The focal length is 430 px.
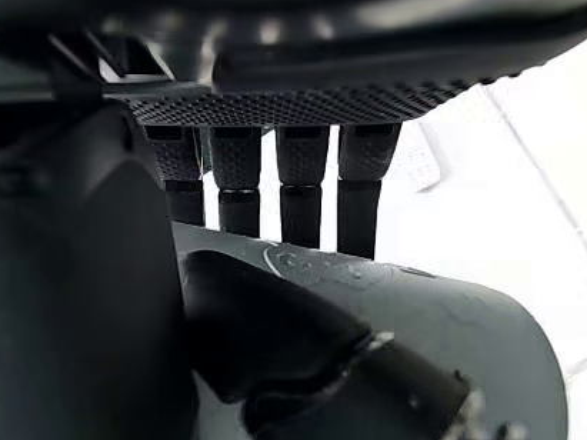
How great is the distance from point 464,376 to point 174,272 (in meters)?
0.059

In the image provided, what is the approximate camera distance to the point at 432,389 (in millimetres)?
59

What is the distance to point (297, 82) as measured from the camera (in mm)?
65

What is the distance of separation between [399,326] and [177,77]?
61 mm

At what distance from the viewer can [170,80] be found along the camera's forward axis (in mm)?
64

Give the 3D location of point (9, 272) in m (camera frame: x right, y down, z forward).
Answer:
(-0.029, 0.005, 0.042)

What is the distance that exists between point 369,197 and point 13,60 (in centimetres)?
12.1

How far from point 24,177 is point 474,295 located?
0.088 m

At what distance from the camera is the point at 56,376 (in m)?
0.043

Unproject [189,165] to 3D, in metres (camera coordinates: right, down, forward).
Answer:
(-0.033, -0.017, 0.136)

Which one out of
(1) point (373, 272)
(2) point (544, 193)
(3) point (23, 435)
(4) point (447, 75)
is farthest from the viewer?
(2) point (544, 193)

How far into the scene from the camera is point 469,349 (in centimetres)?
8.7

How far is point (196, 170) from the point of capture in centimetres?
14.0

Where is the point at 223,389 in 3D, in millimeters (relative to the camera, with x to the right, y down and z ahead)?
(-11, 26, 65)

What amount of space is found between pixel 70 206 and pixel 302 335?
37 mm

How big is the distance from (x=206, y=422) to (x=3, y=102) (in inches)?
2.11

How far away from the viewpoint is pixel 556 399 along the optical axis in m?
0.090

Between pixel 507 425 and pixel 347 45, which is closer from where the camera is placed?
pixel 347 45

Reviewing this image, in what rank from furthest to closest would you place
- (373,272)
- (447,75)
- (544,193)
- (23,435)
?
1. (544,193)
2. (373,272)
3. (447,75)
4. (23,435)

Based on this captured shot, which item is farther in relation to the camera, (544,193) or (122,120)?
(544,193)

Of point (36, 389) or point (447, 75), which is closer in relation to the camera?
point (36, 389)

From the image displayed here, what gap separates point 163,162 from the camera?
0.131 meters

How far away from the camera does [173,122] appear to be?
0.097m
